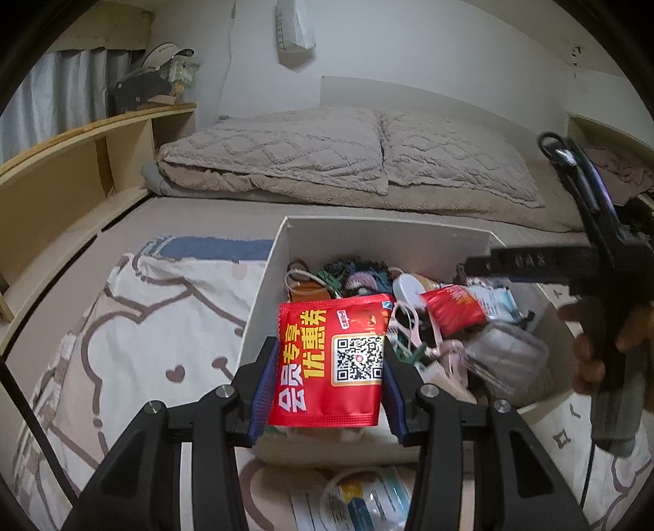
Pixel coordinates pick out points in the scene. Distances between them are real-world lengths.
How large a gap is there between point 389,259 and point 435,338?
0.143 metres

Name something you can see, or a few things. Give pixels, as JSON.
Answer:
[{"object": "clear pouch", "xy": [363, 499]}]

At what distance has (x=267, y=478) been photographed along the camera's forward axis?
0.553 ft

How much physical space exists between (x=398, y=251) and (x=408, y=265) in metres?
0.029

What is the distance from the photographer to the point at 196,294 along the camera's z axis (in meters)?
0.337

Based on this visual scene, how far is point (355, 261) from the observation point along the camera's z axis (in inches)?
13.04

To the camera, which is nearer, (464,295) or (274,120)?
(464,295)

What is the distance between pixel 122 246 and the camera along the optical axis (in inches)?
17.06

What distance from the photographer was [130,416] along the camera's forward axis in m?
0.179

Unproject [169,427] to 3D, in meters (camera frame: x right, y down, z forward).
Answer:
(-0.052, 0.049, 0.062)

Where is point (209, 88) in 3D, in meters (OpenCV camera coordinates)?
(-0.499, -0.833, 0.770)

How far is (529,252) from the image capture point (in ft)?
0.374

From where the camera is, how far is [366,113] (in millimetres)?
763

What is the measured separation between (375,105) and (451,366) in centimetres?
102.0

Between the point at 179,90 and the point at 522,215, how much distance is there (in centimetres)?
134.8

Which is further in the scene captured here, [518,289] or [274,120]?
[274,120]

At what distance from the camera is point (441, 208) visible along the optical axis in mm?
677

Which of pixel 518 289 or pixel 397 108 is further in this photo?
pixel 397 108
